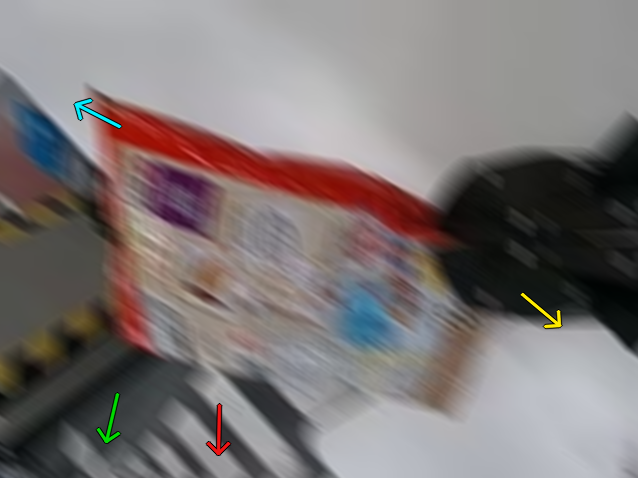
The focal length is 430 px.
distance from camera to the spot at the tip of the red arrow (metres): 2.82
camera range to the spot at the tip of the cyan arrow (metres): 0.58
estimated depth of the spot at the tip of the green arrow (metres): 4.68
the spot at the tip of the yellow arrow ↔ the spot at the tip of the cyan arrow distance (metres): 0.62
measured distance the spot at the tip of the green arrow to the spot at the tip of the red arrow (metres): 2.65
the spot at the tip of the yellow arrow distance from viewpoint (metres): 0.27
